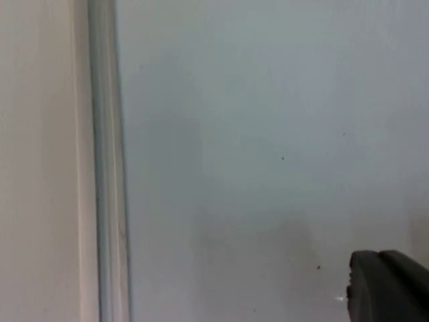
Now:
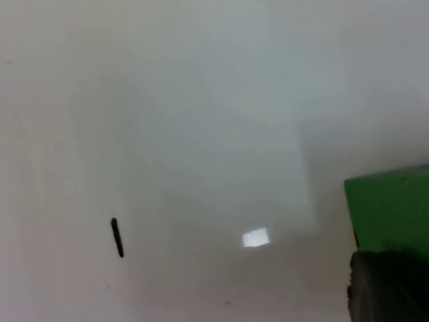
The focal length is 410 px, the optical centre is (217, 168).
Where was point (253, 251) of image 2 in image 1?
out of view
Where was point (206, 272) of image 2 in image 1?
out of view
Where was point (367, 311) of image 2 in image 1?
on the gripper
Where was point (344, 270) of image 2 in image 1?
out of view
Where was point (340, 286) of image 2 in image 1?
out of view
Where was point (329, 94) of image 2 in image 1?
out of view
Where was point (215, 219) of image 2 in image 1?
out of view
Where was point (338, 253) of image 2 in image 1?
out of view
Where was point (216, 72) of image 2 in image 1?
out of view
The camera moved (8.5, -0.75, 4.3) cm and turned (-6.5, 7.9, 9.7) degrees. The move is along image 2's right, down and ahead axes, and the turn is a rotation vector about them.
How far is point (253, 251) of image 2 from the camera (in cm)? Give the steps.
Match in image 1: out of view, so can't triangulate
Depth by eye: about 13.9 cm
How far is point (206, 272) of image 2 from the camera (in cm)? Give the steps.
Match in image 1: out of view, so can't triangulate
Depth by eye: about 13.6 cm
